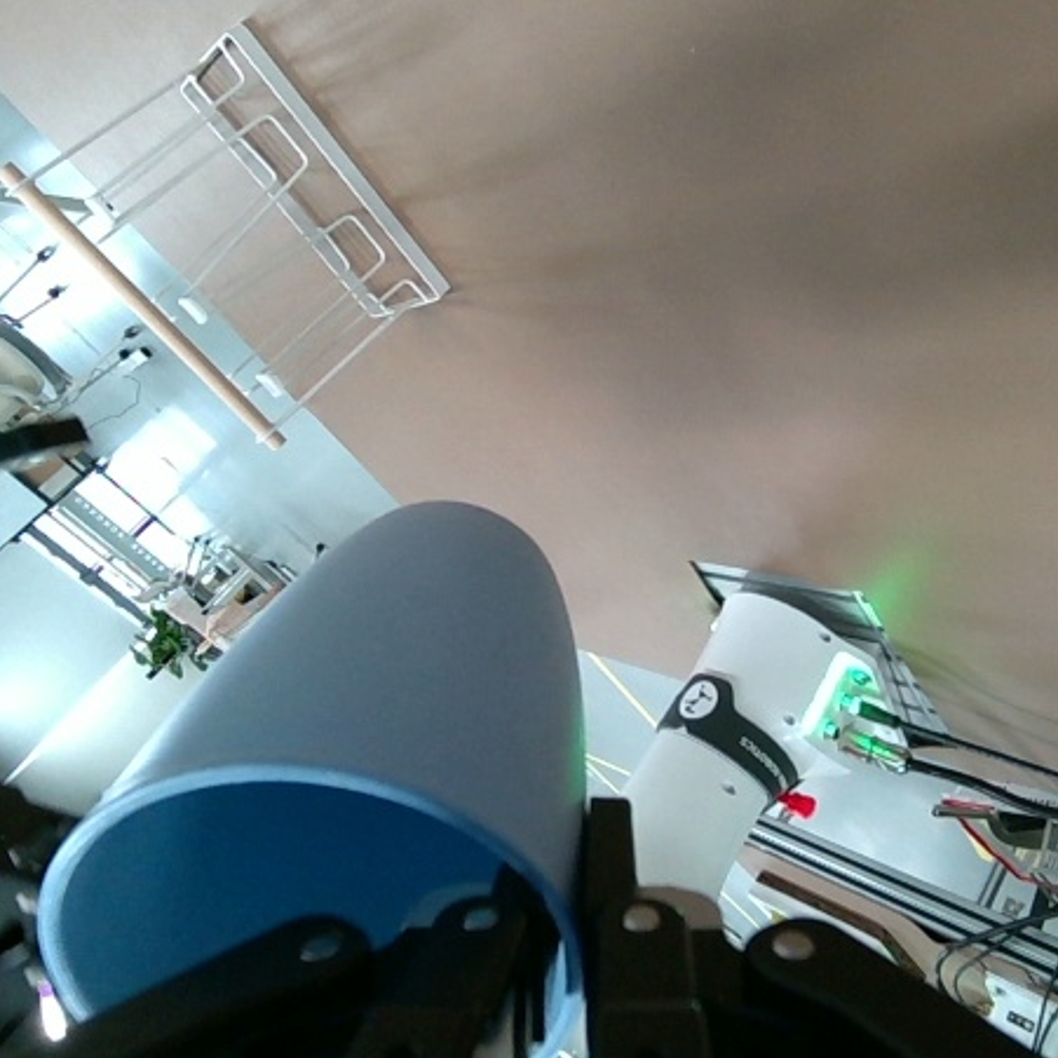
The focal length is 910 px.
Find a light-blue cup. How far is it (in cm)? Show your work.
Location: (381, 749)
Opposite edges: (147, 748), (583, 791)
Apparent span = sqrt((583 - 147)^2 + (791 - 748)^2) = 438 px
Real span ≈ 6.4 cm
Distance = focal length * real span / apparent span = 910 * 6.4 / 438 = 13.3 cm
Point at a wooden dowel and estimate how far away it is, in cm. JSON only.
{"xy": [10, 174], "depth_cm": 57.3}
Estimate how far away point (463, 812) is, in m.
0.12
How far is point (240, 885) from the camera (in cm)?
16.3
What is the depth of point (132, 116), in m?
0.78
